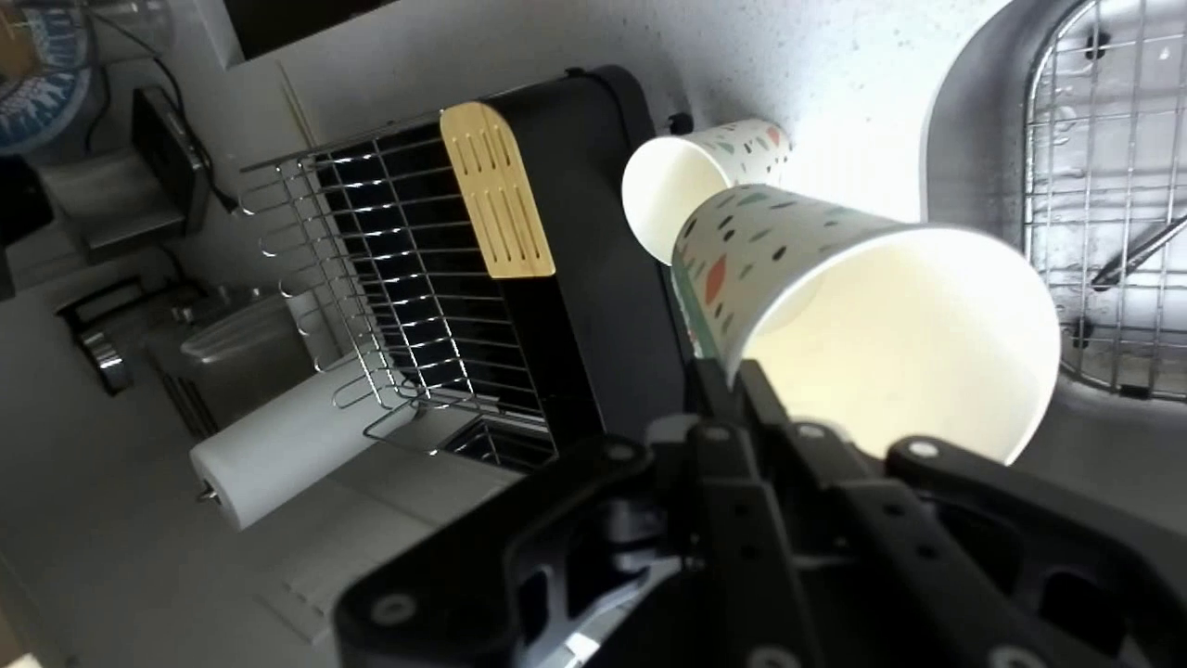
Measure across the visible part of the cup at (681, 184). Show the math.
Physical size ≈ 12.4 cm
Edges: (629, 222), (771, 122)
Size in the image = √((771 − 629)² + (222 − 122)²) = 174 px
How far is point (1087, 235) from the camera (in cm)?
59.3
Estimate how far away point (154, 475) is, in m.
1.401
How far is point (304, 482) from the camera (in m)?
0.958
